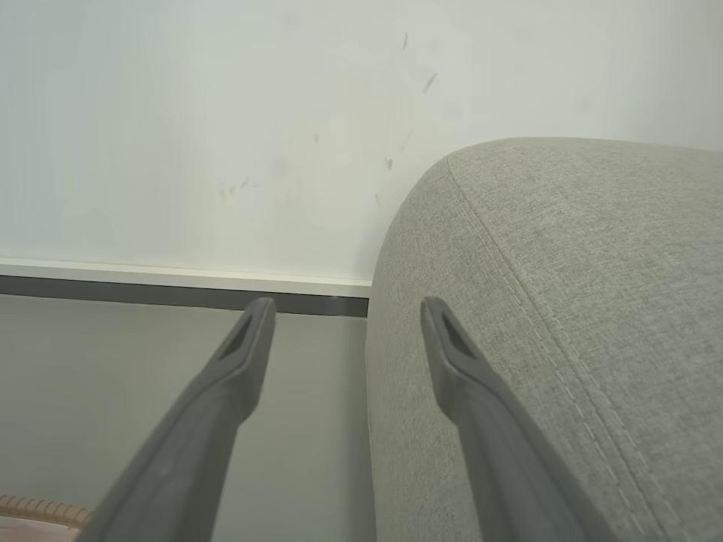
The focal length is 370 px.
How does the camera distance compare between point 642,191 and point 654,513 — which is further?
point 642,191

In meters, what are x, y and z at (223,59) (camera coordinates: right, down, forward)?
(-0.145, -0.221, 0.391)

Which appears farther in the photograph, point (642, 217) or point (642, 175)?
point (642, 175)

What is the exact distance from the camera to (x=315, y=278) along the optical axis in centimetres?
53.6

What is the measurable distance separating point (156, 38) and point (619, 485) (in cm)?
49.9

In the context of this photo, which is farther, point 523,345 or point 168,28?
point 168,28

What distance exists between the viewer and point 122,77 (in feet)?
1.302

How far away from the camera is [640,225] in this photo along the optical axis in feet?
0.513

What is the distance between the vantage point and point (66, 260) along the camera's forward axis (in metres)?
0.517

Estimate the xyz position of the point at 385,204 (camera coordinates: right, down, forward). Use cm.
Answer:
(3.1, -8.5, 47.8)

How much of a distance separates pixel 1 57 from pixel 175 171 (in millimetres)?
207

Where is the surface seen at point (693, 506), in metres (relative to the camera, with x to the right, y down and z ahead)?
(0.078, 0.055, 0.077)

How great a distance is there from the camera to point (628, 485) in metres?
0.087

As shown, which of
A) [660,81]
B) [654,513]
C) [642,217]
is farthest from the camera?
[660,81]

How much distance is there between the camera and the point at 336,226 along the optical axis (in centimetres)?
49.3

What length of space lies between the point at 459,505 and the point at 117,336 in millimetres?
536

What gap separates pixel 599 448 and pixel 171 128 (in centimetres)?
48.6

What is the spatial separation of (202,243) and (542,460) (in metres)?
0.517

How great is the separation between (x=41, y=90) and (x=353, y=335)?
1.573ft

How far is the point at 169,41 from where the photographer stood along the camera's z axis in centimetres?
38.1

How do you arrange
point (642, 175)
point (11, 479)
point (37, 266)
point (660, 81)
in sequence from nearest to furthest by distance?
1. point (642, 175)
2. point (11, 479)
3. point (660, 81)
4. point (37, 266)

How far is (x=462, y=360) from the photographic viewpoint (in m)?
0.083

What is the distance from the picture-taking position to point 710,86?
1.320 feet
